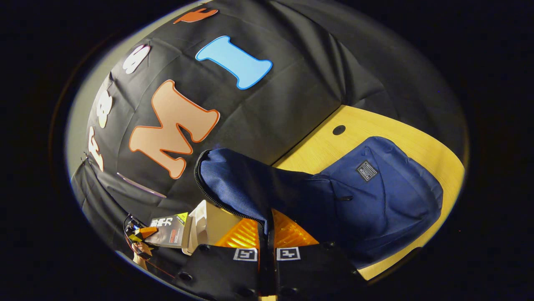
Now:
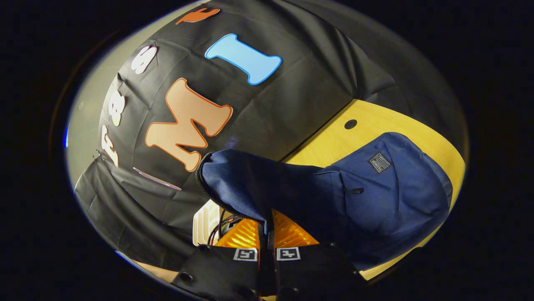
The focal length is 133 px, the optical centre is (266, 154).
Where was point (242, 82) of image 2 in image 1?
[230, 87]
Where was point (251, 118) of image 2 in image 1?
[238, 124]
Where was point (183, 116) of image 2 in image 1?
[169, 119]
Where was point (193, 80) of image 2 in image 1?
[181, 83]
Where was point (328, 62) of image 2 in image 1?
[319, 68]
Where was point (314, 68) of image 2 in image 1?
[304, 74]
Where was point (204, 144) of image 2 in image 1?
[189, 151]
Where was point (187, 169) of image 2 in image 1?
[172, 176]
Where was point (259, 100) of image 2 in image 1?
[247, 105]
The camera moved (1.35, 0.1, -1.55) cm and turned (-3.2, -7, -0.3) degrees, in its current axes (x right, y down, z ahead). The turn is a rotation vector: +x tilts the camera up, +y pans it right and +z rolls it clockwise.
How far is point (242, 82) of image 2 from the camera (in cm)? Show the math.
In image 1: (230, 87)
Lens distortion: too large to triangulate
Depth: about 44.6 cm
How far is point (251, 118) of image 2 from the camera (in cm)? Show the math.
In image 1: (238, 124)
Lens distortion: small
Without the rotation = (238, 124) rotated by (3.2, 7, 0.3) degrees = (255, 117)
Parallax in x = 255 - 251 = 4 px, too small to triangulate
Depth: about 51.0 cm
